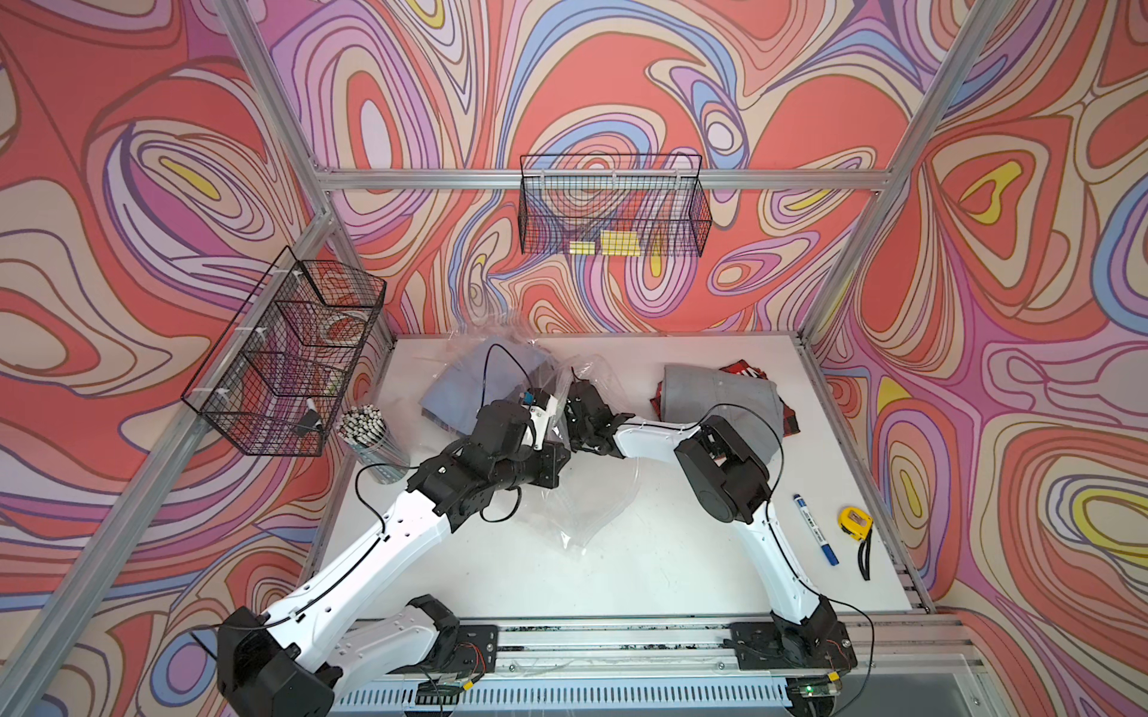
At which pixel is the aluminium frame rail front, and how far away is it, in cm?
(906, 646), 76.9 cm
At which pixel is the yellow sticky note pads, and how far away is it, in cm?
(612, 245), 84.7 cm
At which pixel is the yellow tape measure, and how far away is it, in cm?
(852, 521), 86.9 cm
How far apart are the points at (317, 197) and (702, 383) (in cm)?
93.7
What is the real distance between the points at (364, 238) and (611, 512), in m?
0.837
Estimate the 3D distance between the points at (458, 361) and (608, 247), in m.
0.441
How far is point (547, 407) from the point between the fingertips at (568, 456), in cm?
11.5
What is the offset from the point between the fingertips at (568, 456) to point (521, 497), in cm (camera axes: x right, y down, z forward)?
-6.9, 4.5, -9.0
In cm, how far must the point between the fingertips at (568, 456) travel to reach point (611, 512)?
16.3
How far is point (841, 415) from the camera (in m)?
1.116
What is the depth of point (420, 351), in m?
1.250
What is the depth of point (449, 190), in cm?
95.8
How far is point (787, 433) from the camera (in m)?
0.999
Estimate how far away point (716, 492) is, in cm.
59.1
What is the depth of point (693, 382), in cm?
104.6
